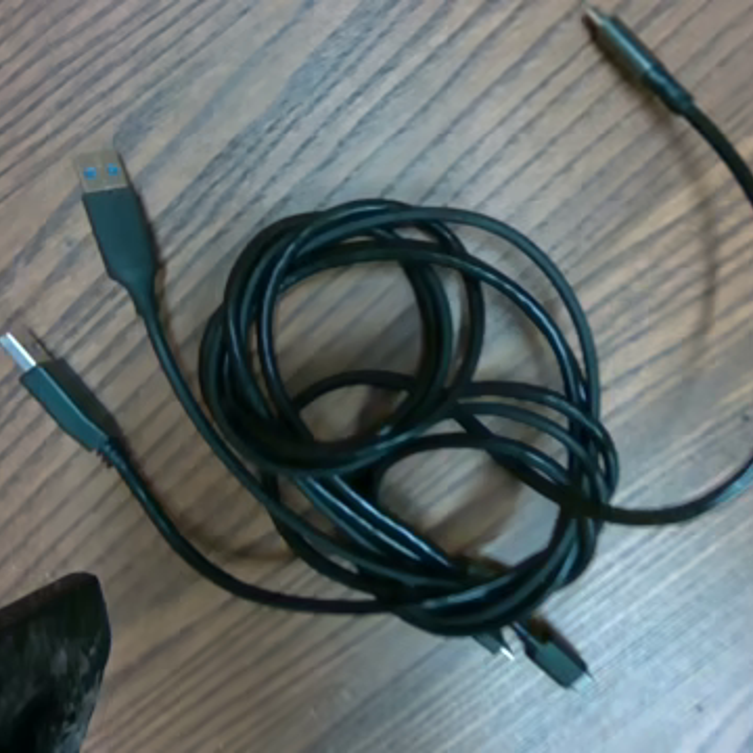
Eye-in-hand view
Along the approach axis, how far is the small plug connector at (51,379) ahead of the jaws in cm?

The remaining forward travel before the fingers are even with the small plug connector at (51,379) is 10.2 centimeters.

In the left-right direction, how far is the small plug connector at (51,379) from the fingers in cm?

The lateral move that lines the hand up with the small plug connector at (51,379) is 11.4 centimeters to the left.

